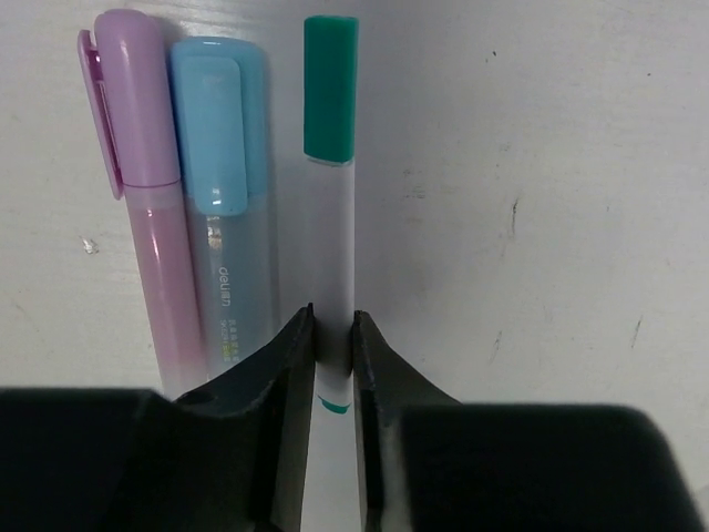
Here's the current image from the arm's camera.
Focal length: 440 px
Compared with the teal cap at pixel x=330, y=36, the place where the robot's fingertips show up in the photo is lower.
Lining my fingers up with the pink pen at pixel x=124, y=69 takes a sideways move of 49 millimeters to the left.
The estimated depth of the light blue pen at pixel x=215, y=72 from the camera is 109 millimeters.
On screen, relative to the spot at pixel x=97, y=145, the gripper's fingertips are lower.
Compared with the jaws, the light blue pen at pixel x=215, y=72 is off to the left.
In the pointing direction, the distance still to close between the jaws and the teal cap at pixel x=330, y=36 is 25 millimeters.
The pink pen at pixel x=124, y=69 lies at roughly 102 millimeters from the camera.
